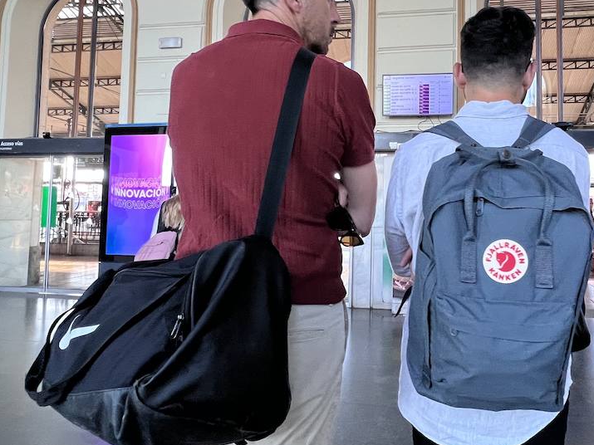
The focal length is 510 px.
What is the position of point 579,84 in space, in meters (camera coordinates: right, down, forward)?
(10.89, -5.35, 17.92)

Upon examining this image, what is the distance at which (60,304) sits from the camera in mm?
8786

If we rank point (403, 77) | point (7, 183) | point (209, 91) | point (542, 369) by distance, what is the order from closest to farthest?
point (542, 369)
point (209, 91)
point (403, 77)
point (7, 183)

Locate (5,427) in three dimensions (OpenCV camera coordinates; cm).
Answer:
(-171, 123, 348)

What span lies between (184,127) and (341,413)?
110 inches

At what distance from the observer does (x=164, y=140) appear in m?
3.72

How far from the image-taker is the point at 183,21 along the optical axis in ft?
29.2

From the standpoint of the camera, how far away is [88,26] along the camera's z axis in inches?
765

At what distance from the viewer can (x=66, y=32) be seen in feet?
57.2

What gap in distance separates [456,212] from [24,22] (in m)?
11.4

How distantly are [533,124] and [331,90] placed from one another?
526mm

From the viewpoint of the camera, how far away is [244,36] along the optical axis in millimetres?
1193

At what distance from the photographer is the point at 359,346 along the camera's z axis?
5432mm

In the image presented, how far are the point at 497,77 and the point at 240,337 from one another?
89 centimetres

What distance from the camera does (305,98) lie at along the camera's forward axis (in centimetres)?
108

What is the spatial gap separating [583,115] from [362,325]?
18.2m

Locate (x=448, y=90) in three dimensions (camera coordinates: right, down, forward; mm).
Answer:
(2310, -2000, 7373)

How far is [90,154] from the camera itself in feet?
32.1

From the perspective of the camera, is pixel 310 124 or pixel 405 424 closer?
pixel 310 124

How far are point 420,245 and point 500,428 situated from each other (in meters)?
0.46

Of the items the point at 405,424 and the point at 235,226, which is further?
the point at 405,424

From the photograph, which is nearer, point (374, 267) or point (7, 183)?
point (374, 267)

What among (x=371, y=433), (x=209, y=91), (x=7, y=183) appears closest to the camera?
(x=209, y=91)
